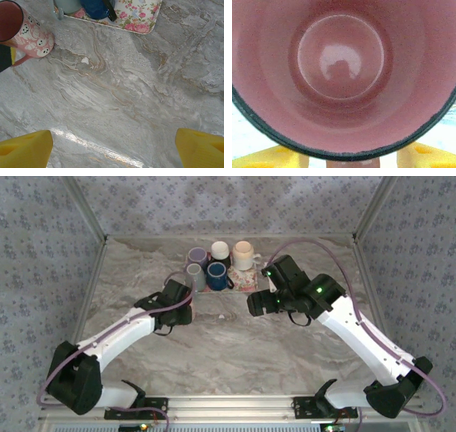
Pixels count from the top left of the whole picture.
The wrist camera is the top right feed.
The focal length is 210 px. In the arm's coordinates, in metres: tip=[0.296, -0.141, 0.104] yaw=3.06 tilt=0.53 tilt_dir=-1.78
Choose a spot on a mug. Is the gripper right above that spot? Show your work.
Mug: at (341, 50)
Spot straight below the gripper: (344, 120)
Error right in the image ≈ -0.003 m
Error up in the image ≈ 0.059 m
Image right, in the arm's axes = (cos(yaw), sin(yaw)) = (cos(3.06), sin(3.06)) = (-0.997, 0.082)
Image up, in the arm's axes = (-sin(yaw), cos(yaw)) = (-0.082, -0.997)
Move = error right * image right + error up * image up = -0.003 * (-0.997, 0.082) + 0.059 * (-0.082, -0.997) = (-0.002, -0.059) m
New position = tip + move = (0.296, -0.141) + (-0.002, -0.059) = (0.294, -0.200) m
Length of the move = sqrt((-0.002)^2 + (-0.059)^2) = 0.059 m
Lined up (within 0.02 m)? 0.059 >= 0.02, so no
